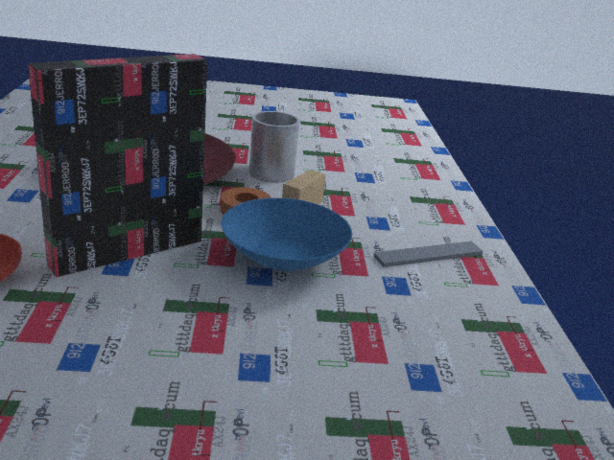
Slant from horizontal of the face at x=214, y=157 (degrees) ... 25 deg
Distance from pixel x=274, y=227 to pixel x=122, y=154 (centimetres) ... 22 cm
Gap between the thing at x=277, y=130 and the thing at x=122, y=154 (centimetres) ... 19 cm
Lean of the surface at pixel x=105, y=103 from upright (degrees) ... 0 deg
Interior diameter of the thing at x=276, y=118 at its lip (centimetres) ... 6 cm
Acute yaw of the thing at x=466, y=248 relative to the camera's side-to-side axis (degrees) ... 22 deg
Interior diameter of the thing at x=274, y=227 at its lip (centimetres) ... 15 cm
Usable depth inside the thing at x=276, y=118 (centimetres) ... 8 cm
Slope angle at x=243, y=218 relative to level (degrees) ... 47 deg
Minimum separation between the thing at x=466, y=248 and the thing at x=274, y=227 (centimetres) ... 5 cm
